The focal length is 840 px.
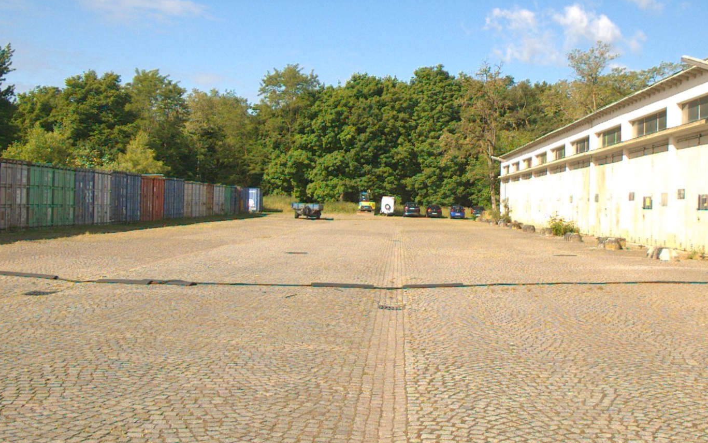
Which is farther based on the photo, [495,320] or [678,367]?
[495,320]

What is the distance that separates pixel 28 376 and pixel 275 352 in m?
2.50

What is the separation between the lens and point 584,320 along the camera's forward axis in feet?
36.7

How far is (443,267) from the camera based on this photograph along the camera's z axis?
20709 millimetres

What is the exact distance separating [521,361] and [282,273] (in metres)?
10.3

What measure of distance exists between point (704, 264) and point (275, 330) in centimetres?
1518

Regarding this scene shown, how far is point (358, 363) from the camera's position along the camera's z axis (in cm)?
841

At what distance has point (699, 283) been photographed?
640 inches

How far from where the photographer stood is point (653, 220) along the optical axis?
31309 millimetres

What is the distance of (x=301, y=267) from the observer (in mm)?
19753

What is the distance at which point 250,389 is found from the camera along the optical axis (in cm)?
697

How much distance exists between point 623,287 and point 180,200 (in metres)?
43.6

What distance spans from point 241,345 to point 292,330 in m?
1.35

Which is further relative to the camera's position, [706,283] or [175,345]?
[706,283]

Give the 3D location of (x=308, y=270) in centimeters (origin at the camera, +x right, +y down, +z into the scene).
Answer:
(-103, 106, 1900)

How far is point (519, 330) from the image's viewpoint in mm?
10543

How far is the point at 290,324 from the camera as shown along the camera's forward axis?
10.8 meters

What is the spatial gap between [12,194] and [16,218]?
2.98ft

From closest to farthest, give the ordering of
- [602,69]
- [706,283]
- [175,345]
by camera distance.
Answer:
1. [175,345]
2. [706,283]
3. [602,69]

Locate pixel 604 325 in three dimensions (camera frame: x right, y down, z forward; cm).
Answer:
(324, 129, 1084)

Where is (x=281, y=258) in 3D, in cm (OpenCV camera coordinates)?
(-202, 99, 2329)

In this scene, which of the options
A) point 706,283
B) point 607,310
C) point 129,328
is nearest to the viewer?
point 129,328

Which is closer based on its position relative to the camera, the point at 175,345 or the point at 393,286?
the point at 175,345
